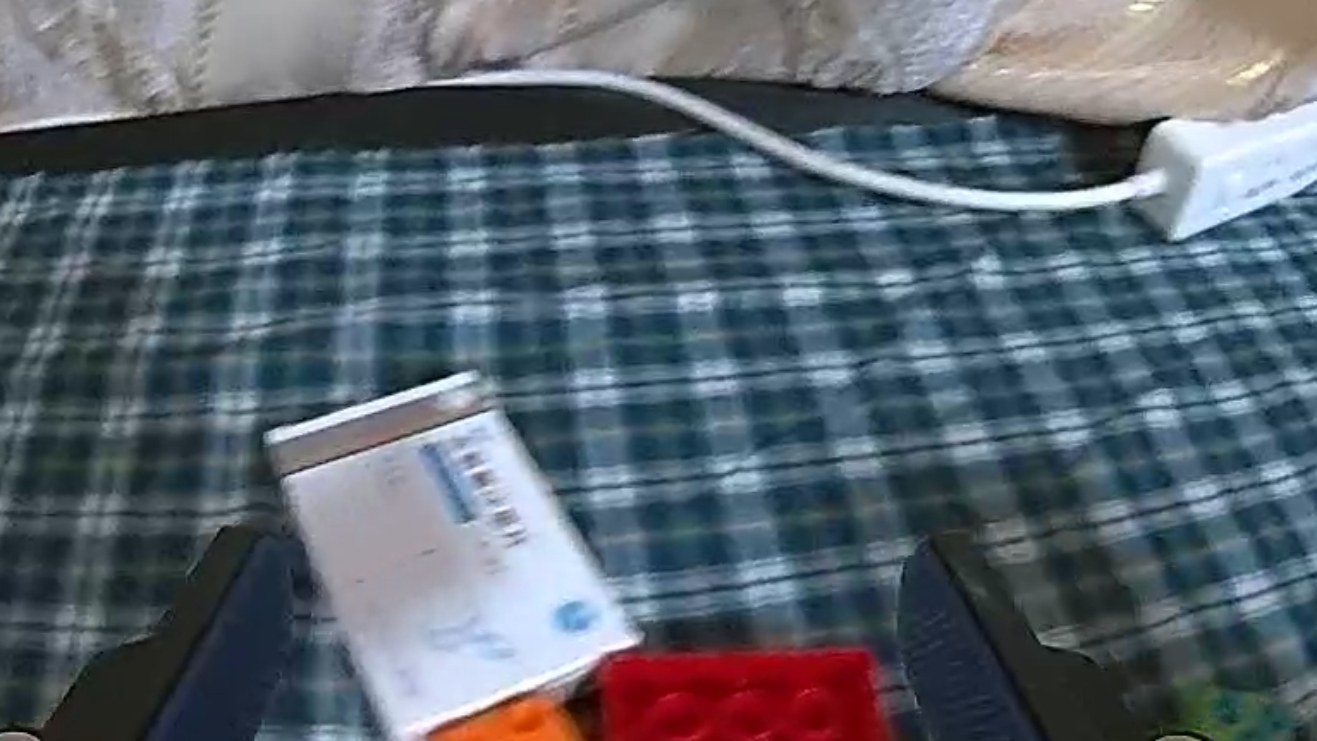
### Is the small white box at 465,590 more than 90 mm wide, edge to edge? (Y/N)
N

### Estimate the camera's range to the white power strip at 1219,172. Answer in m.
about 0.387 m

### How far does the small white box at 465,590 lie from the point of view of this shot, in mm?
about 250 mm

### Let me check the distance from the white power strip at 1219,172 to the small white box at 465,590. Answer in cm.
about 34.6 cm

